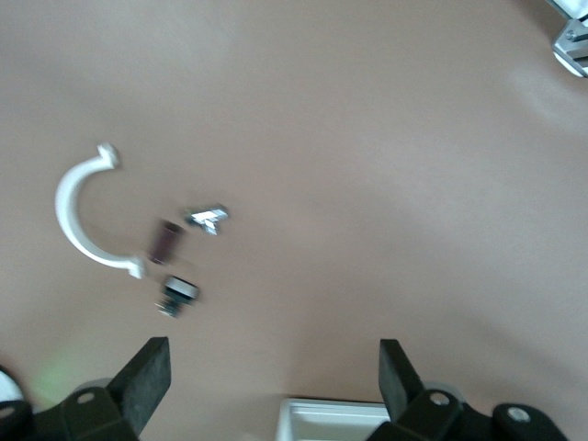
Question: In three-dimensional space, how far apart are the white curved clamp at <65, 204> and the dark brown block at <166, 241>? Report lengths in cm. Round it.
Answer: Approx. 15 cm.

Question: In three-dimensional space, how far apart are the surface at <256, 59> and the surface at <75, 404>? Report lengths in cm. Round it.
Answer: Approx. 47 cm.

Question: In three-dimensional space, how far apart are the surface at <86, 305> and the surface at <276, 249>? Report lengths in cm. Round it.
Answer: Approx. 32 cm.

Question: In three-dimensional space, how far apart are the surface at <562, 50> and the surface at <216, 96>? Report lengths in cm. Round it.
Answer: Approx. 49 cm.

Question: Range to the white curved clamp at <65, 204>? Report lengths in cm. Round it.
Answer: Approx. 51 cm.

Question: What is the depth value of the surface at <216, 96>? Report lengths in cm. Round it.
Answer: Approx. 49 cm.

